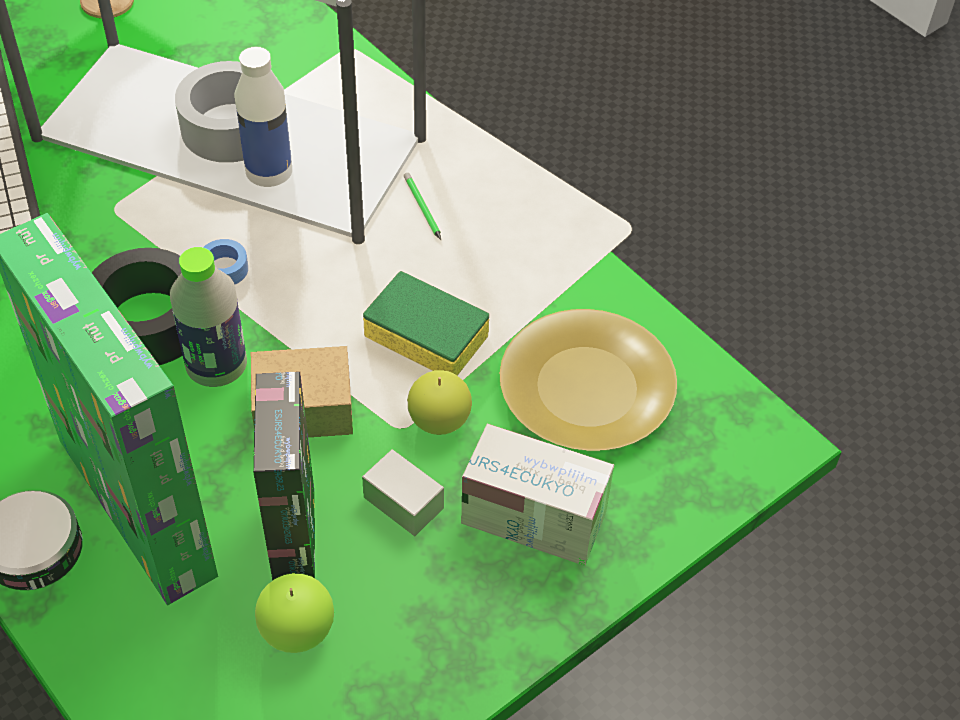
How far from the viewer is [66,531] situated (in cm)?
126.4

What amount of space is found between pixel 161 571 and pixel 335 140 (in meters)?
0.576

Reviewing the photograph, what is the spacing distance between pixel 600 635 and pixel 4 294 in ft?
2.245

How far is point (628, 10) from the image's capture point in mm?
2724

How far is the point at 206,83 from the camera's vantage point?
5.248 feet

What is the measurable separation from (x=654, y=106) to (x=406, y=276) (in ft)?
4.041

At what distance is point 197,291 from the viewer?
4.310 ft

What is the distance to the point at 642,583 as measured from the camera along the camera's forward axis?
1285 mm

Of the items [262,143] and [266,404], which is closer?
[266,404]

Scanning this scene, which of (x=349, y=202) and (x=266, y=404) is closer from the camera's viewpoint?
(x=266, y=404)

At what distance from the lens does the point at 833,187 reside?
2455mm

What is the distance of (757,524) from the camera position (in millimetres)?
1350

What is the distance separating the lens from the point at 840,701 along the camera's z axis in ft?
6.192

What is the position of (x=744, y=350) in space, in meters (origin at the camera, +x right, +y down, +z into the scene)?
(0.401, -0.014, 2.237)

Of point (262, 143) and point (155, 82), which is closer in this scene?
point (262, 143)

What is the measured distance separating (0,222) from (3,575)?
42.4cm

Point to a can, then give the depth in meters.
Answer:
(37, 539), 1.258 meters

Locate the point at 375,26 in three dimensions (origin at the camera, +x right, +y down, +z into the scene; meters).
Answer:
(-0.190, -0.606, 2.680)

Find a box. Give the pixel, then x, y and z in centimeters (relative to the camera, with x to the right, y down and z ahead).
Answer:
(535, 494), at (4.7, 11.4, 124.7)
